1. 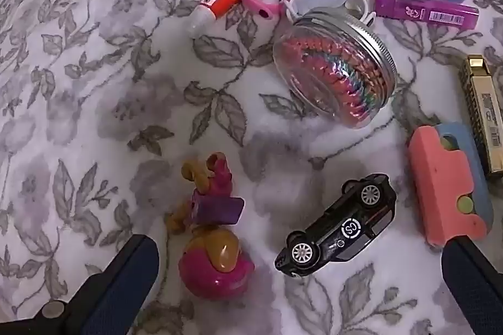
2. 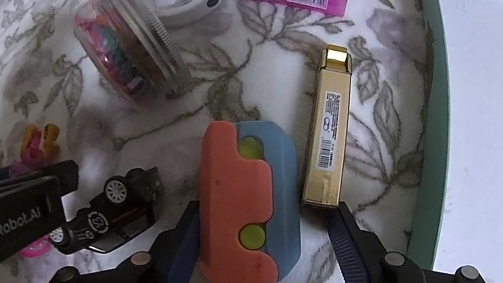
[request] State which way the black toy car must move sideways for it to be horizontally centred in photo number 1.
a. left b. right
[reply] a
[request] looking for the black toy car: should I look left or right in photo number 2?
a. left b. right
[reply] a
